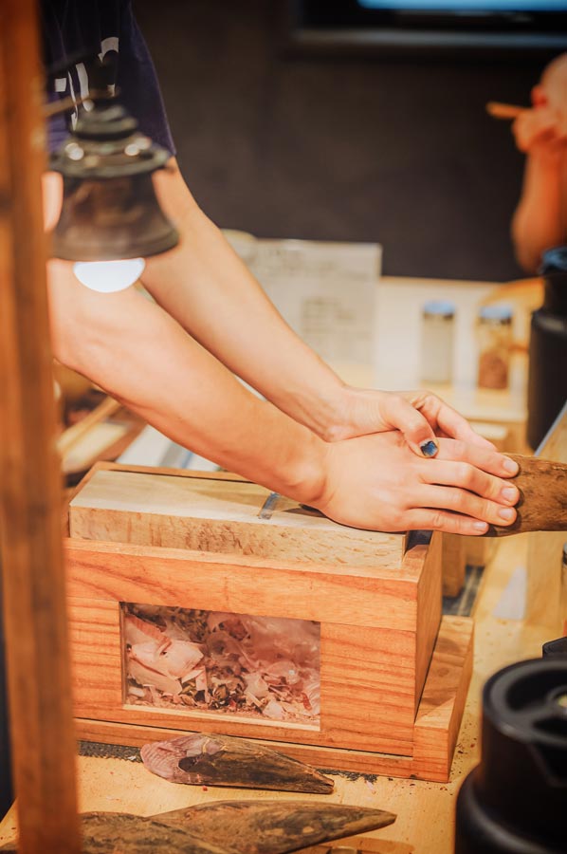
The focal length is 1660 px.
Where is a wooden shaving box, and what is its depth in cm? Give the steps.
Location: (278, 580)
Edge pixels: (70, 537), (466, 694)
Size in pixels = √((466 - 70)² + (694 - 537)²) = 426 px
Physical size ≈ 33.7 cm
Distance from the camera = focal length · physical size / size in pixels = 1660 · 33.7 / 426 = 131.3 cm
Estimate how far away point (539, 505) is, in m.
1.343
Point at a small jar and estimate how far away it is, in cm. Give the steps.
Location: (494, 345)
Edge pixels: (493, 387), (496, 306)
Size in pixels = √((496 - 493)² + (387 - 306)²) = 81 px
Physical size ≈ 9.6 cm
Distance from the camera = focal length · physical size / size in pixels = 1660 · 9.6 / 81 = 196.7 cm
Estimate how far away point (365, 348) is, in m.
2.061
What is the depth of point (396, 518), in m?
1.315
